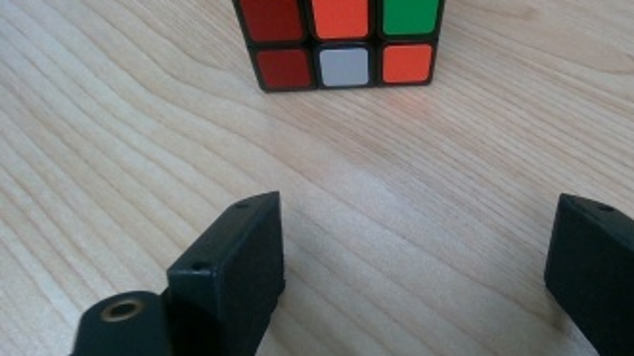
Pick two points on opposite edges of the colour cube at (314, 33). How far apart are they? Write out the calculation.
Real size ~ 5.4 cm
Opposite edges: (244, 33), (437, 33)
Apparent size = 437 - 244 = 193 px
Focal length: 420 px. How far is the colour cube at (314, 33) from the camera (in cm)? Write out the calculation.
Depth = focal length * real size / apparent size = 420 * 5.4 / 193 = 11.8 cm
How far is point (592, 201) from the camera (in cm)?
8.3
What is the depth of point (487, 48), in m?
0.14
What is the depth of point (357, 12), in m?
0.11
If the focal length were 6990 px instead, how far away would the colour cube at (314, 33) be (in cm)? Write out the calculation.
Depth = focal length * real size / apparent size = 6990 * 5.4 / 193 = 195.6 cm
